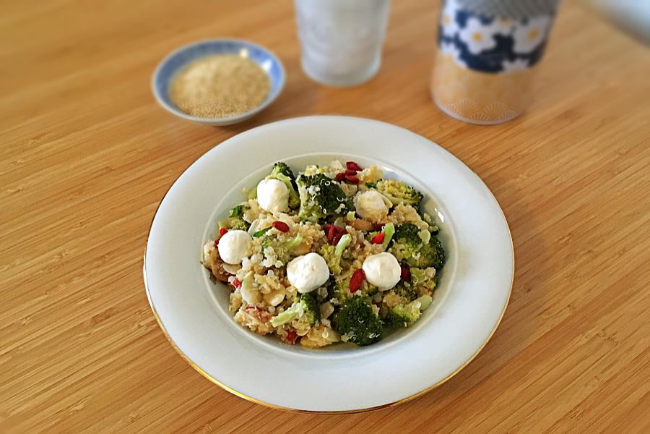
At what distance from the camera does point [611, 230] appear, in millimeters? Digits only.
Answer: 471
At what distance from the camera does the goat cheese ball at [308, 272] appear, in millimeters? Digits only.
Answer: 400
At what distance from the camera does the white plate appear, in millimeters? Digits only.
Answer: 381
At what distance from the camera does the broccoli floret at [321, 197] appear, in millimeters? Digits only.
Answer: 429
